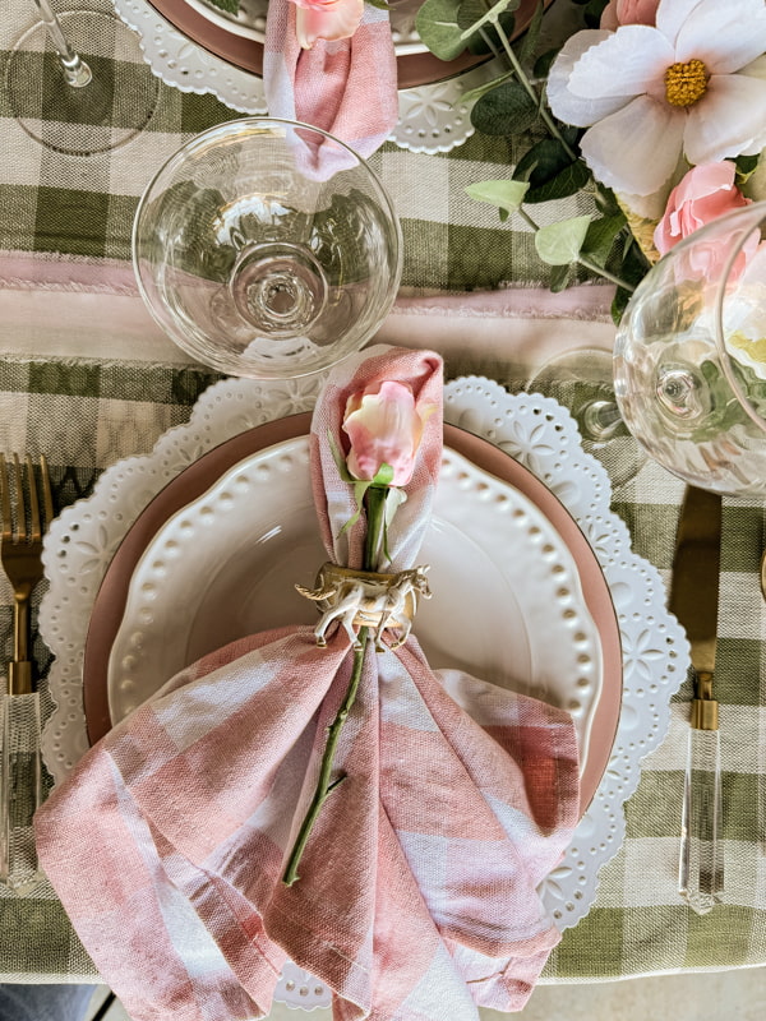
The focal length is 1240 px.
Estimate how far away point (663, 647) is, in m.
0.628
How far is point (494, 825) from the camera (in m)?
0.563
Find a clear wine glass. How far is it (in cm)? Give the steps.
Pixel: (266, 248)
Edge pixels: (141, 202), (393, 296)
Size in pixels = √((393 − 141)² + (296 − 202)²) = 269 px
Physical size ≈ 12.9 cm
Depth = focal length × physical size / size in pixels = 1240 × 12.9 / 269 = 59.5 cm
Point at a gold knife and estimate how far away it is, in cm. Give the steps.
Pixel: (704, 705)
Edge pixels: (692, 486), (704, 911)
Size in pixels = √((704 − 692)² + (911 − 486)²) = 425 px
Physical size ≈ 22.2 cm
Depth = focal length × physical size / size in pixels = 1240 × 22.2 / 425 = 64.8 cm
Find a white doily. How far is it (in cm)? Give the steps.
Pixel: (474, 412)
Edge pixels: (55, 520), (683, 657)
Size in pixels = √((683 − 55)² + (657 − 520)²) = 643 px
Physical size ≈ 32.2 cm
Depth = focal length × physical size / size in pixels = 1240 × 32.2 / 643 = 62.1 cm
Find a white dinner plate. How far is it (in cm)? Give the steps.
Pixel: (280, 548)
Edge pixels: (138, 571), (582, 597)
Size in pixels = √((582 − 138)² + (597 − 571)²) = 445 px
Physical size ≈ 21.7 cm
Depth = focal length × physical size / size in pixels = 1240 × 21.7 / 445 = 60.5 cm
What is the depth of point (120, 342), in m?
0.623
